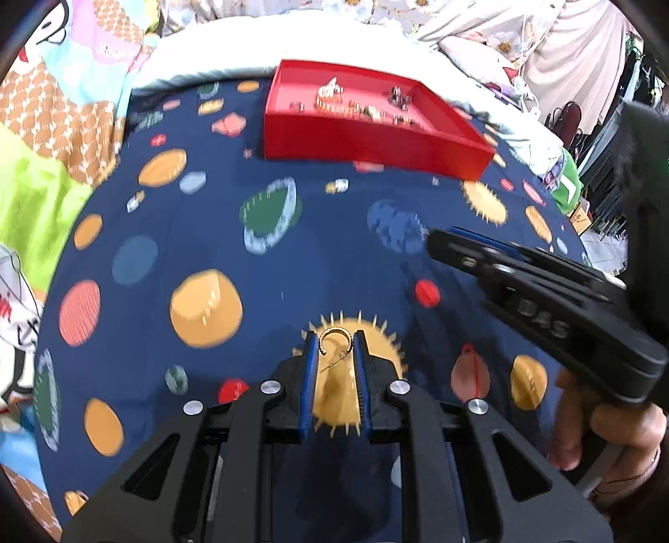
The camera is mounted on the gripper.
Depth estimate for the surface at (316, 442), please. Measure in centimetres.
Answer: 11.2 centimetres from the camera.
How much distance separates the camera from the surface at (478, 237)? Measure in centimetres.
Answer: The surface at (478, 237) sits about 14.4 centimetres away.
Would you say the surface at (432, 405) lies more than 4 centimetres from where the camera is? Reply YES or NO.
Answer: YES.
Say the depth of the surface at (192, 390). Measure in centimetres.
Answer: Approximately 11.2 centimetres.
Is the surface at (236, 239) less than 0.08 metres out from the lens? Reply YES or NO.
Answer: NO.
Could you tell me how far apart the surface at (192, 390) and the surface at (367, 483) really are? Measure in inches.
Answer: 4.2 inches
